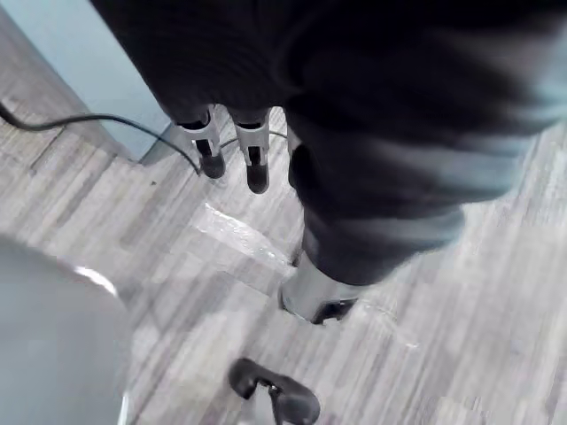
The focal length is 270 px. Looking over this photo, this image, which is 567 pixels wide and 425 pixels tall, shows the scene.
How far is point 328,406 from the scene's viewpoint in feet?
1.931

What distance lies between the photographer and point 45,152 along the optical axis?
1.962 feet

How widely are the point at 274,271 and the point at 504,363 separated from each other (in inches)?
24.49

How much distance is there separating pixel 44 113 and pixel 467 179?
2.712 feet

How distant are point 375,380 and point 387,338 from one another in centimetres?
9.5

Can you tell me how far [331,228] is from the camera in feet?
0.285

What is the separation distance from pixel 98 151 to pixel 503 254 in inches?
40.51

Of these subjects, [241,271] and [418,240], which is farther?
[241,271]

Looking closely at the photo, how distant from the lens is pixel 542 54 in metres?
0.043

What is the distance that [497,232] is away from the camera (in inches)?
27.82

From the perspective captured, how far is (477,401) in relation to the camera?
0.642m

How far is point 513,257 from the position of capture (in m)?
0.705

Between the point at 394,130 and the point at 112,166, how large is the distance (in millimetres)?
701

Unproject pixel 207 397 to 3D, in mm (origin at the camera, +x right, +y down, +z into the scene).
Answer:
(-172, 365, 557)

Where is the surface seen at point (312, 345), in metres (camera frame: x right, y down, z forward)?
(0.048, 0.279, 0.600)

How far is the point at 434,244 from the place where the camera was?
0.082m

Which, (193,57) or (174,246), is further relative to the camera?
(174,246)

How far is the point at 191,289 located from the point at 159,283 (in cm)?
6.9

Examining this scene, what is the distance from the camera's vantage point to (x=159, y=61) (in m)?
0.066

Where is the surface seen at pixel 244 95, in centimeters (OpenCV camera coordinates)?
(-1.2, -3.4, 7.1)
